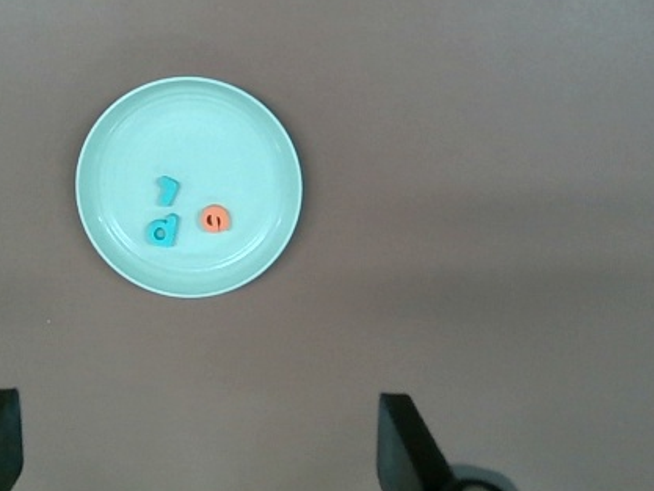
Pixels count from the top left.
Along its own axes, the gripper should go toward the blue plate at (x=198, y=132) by 2.7 cm left and 6.3 cm up.
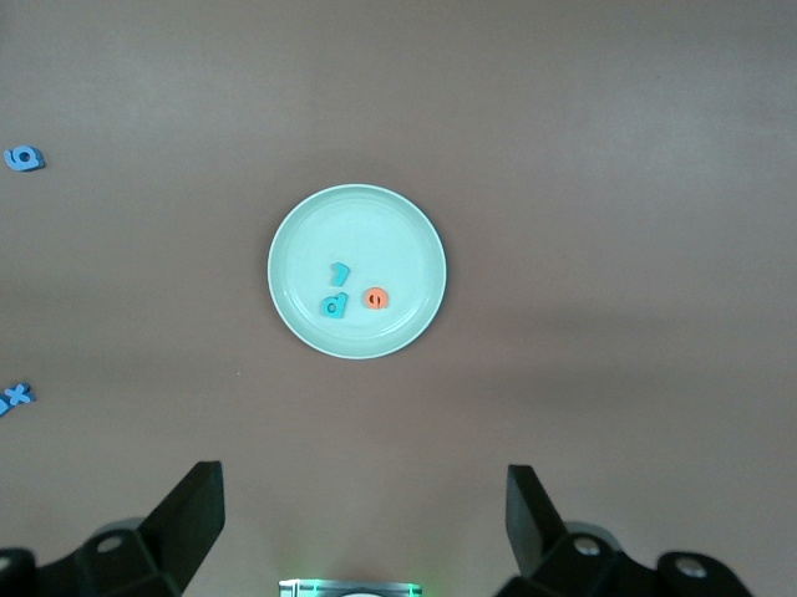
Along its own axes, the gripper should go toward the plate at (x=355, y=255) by 3.8 cm left and 6.5 cm up.
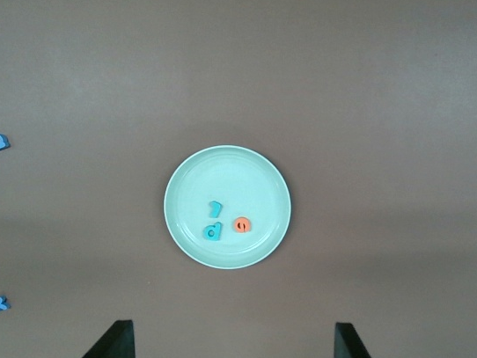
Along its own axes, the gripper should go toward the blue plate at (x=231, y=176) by 3.0 cm left and 6.3 cm up.
